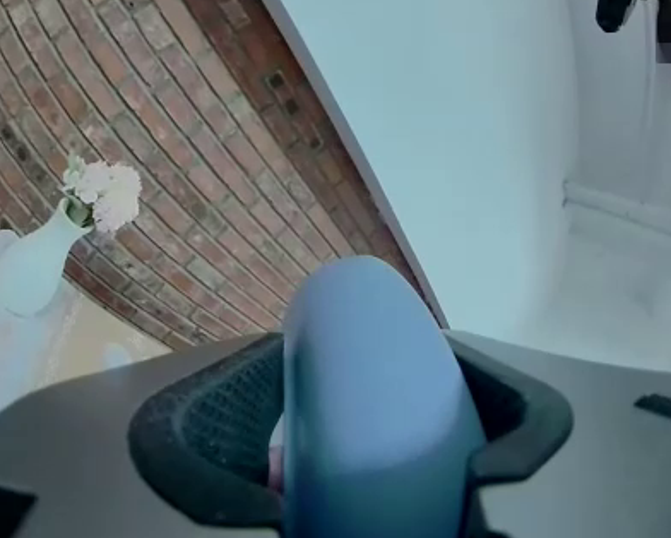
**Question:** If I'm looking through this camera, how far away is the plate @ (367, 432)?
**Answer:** 3.2 inches.

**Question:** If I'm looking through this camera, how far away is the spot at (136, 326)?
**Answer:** 28.2 inches.

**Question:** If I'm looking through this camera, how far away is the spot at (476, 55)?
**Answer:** 24.7 inches.

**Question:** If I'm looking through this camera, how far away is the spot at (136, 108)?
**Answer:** 17.6 inches.

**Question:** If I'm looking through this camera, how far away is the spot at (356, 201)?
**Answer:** 34.0 inches.

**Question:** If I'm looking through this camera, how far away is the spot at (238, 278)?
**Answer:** 31.5 inches.

